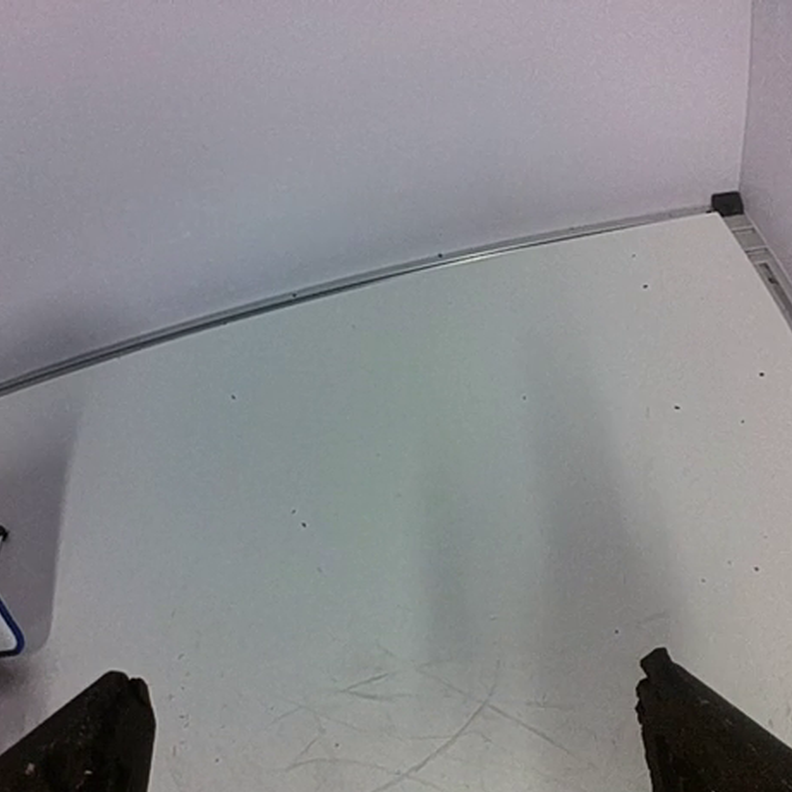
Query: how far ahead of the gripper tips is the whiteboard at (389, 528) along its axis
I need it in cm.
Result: 26.2 cm
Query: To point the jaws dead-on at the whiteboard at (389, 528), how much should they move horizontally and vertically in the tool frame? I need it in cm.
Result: 0.2 cm to the left, 16.0 cm down
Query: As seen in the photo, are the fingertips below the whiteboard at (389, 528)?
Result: yes
